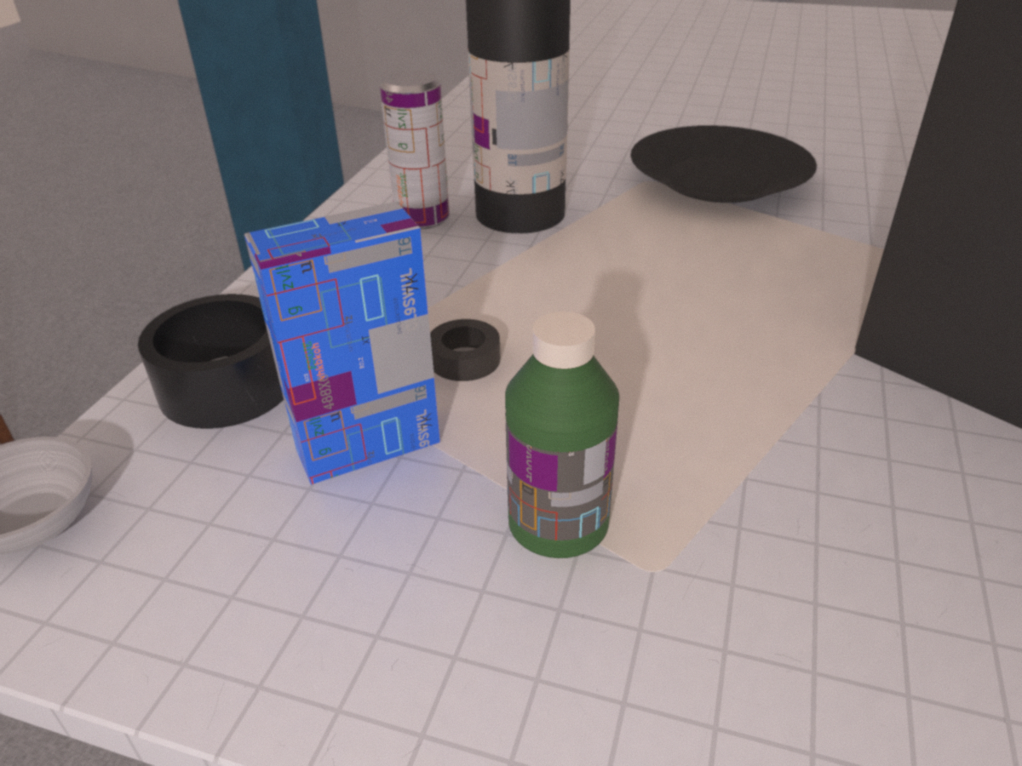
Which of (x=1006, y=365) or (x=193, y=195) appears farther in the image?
(x=193, y=195)

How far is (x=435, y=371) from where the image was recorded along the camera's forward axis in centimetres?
58.5

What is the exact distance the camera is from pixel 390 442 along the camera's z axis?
19.92 inches

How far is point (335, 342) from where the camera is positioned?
0.448 meters

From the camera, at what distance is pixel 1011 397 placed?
0.524 m

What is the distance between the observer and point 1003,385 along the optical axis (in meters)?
0.524

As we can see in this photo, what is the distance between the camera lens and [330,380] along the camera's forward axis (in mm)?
460

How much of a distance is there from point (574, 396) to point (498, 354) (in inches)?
7.95

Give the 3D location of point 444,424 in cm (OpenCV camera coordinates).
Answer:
(-4.5, 2.8, 54.1)

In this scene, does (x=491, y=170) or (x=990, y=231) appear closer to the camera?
(x=990, y=231)

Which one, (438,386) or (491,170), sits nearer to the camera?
(438,386)

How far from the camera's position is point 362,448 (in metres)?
0.498

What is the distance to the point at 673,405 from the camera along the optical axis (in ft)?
1.814

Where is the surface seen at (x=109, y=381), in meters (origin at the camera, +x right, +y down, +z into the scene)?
(-1.031, -0.003, 2.079)

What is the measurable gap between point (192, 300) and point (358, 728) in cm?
34.1

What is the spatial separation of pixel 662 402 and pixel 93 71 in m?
4.628

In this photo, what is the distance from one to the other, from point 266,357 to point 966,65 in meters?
0.458
